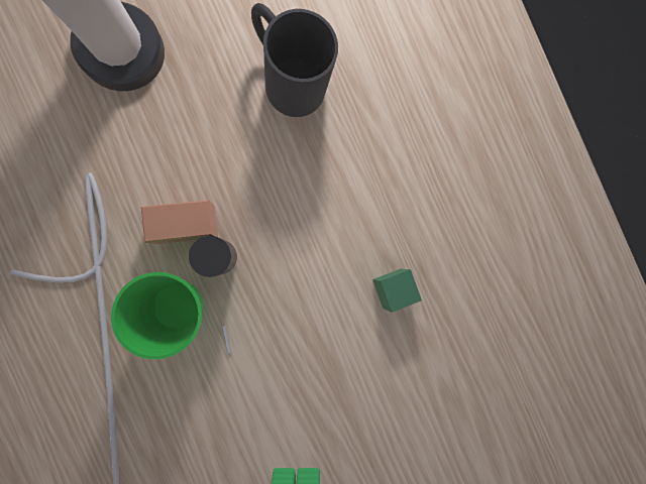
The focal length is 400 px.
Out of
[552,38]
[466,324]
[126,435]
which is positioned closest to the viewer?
[126,435]

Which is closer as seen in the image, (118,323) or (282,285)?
(118,323)

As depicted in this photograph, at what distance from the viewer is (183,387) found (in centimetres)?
42.6

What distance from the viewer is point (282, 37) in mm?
402

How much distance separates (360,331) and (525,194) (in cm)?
26.2

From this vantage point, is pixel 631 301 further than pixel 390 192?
Yes

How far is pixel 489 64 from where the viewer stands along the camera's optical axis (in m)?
0.489

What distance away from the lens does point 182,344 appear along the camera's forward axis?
14.19 inches

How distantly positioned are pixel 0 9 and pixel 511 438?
0.741 m

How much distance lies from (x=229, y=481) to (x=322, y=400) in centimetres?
12.9

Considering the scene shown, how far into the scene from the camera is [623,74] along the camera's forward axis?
4.388 feet

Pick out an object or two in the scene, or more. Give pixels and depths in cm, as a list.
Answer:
- block [397, 289]: 42.4 cm
- cup [156, 315]: 42.2 cm
- mug [297, 56]: 45.0 cm
- cylinder [212, 256]: 37.2 cm

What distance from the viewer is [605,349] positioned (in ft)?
1.610

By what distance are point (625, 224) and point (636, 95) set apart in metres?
0.442

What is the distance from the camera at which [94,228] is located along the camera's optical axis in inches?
16.44

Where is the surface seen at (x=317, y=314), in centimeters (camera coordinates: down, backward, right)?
(8.1, -44.8, -0.6)

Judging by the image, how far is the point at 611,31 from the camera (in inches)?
52.73

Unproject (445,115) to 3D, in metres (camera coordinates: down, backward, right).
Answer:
(-0.152, -0.478, 0.148)
